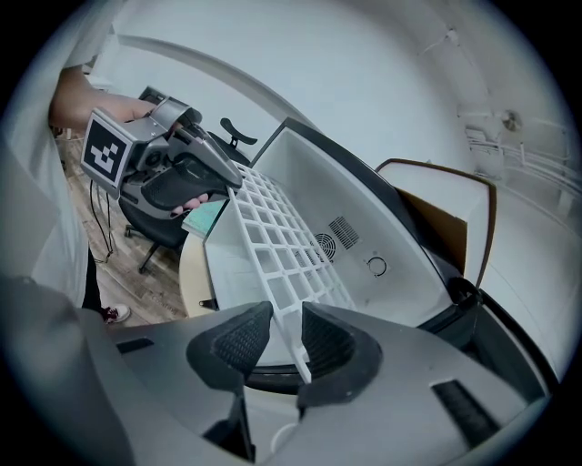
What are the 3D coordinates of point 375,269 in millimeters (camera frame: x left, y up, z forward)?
(-209, -86, 294)

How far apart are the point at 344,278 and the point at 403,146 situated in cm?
142.6

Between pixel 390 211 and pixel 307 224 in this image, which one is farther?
pixel 307 224

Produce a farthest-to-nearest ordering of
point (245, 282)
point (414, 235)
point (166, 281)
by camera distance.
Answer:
point (166, 281) → point (245, 282) → point (414, 235)

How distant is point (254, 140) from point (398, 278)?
124.5 cm

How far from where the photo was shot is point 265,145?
27.5 cm

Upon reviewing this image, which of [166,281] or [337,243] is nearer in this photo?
[337,243]

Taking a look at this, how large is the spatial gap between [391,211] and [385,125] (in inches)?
54.29

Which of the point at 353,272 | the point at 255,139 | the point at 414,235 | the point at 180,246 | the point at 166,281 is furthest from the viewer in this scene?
the point at 255,139

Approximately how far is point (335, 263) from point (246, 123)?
138.9 cm

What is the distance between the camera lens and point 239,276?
424mm

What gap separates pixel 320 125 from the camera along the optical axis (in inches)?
36.69

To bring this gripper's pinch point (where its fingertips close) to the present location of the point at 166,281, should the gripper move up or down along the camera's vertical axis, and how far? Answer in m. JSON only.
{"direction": "down", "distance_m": 0.296}

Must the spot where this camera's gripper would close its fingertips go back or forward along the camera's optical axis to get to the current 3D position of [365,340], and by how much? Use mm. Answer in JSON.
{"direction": "back", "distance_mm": 57}

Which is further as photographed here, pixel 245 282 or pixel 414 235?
pixel 245 282

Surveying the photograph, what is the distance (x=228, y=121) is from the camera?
2.876 feet

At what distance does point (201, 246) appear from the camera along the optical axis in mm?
444

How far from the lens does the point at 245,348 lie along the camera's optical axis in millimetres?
69

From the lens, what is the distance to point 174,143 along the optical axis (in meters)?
0.112

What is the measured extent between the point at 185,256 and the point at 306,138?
47.6 cm

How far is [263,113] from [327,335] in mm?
1483

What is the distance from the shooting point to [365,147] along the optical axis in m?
0.986

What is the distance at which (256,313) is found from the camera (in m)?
0.088

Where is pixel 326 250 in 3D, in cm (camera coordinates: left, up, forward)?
(-10.5, -4.6, 36.7)

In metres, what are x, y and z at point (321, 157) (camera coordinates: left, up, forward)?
(-0.050, 0.116, 0.191)

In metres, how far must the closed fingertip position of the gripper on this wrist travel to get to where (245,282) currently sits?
0.360

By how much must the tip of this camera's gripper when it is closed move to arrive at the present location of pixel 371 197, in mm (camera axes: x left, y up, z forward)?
(-102, 94, 34)
